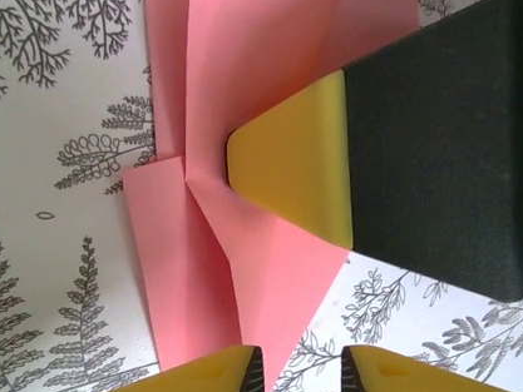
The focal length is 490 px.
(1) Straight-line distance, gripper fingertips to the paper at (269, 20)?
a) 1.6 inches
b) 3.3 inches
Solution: b)
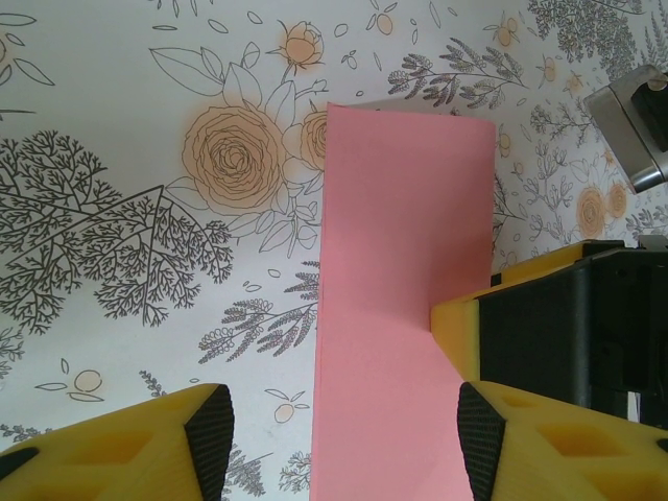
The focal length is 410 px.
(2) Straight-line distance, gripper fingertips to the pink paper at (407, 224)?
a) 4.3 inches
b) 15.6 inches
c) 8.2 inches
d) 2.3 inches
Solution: a)
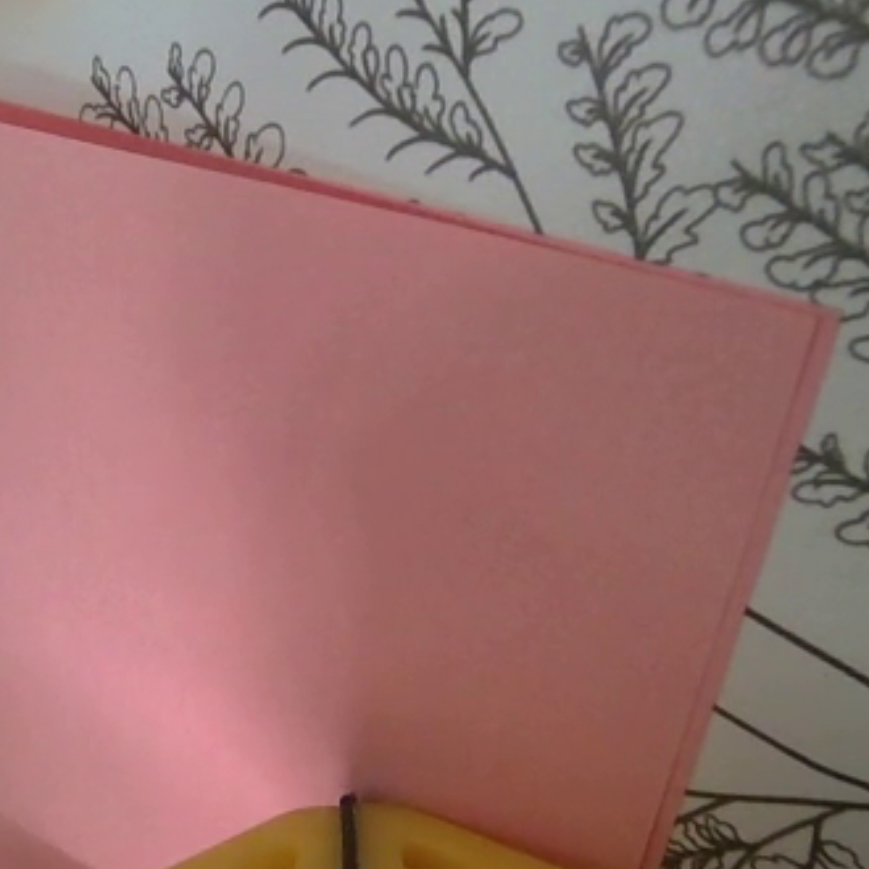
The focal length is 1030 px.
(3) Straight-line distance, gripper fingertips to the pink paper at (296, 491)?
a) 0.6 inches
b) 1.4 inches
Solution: b)
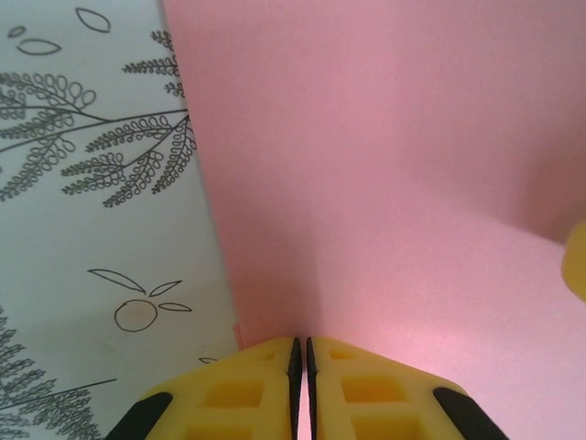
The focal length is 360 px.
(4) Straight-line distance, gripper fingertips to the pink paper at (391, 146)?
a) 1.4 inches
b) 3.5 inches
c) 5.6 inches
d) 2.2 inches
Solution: d)
